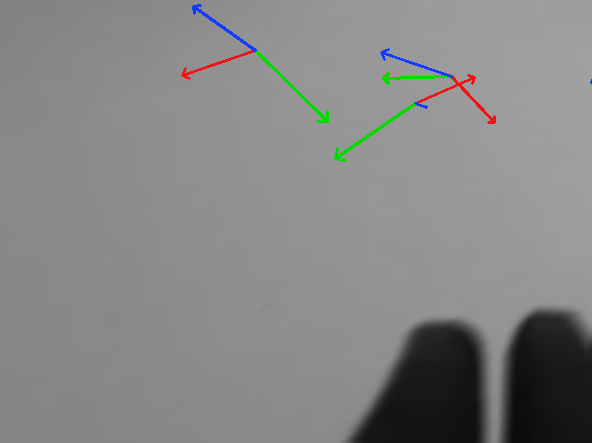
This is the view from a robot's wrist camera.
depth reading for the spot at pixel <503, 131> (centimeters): 36
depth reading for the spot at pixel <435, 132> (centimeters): 36
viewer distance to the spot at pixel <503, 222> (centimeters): 35
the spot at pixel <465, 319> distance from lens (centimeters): 35
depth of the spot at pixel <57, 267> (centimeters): 37
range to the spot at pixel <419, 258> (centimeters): 35
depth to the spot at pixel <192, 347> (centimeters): 35
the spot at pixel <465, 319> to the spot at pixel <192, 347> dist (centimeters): 7
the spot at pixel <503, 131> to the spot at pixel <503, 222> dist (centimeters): 3
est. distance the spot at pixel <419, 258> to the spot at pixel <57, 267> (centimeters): 10
